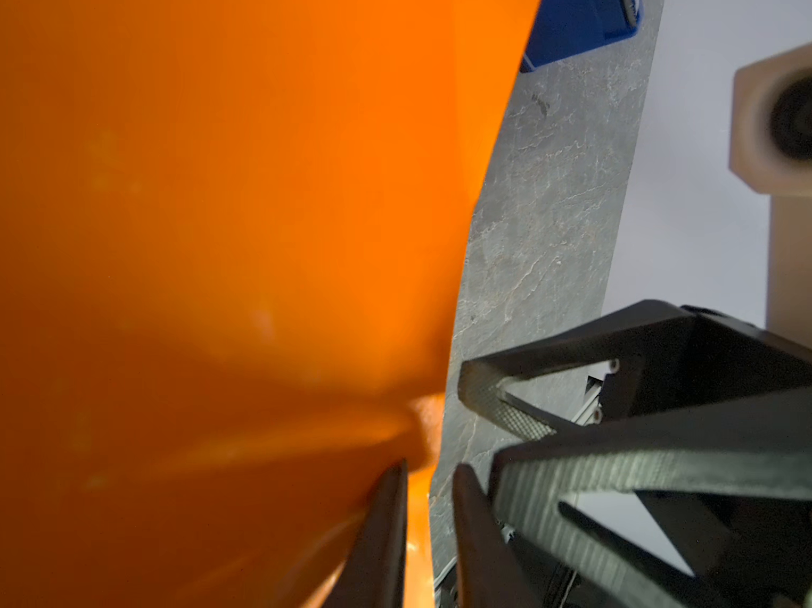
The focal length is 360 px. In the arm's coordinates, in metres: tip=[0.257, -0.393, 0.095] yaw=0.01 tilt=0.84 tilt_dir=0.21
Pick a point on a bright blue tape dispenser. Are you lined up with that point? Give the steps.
Bright blue tape dispenser: at (579, 14)
Where the gripper would land if it went straight down: (409, 485)
Gap right in the image ~ 0.146 m
Gap up in the image ~ 0.139 m
Image right, in the arm's axes = (cos(yaw), sin(yaw)) = (cos(0.01), sin(0.01)) = (1.000, 0.010)
Image up, in the arm's axes = (-sin(yaw), cos(yaw)) = (-0.010, 1.000)
Move = gap right * image right + gap up * image up = 0.146 * (1.000, 0.010) + 0.139 * (-0.010, 1.000) = (0.145, 0.140) m
Target = tip + move = (0.257, -0.393) + (0.145, 0.140) = (0.402, -0.253) m
Length of the move = sqrt(0.145**2 + 0.140**2) = 0.202 m
Lined up (within 0.02 m)? 0.202 >= 0.02, so no
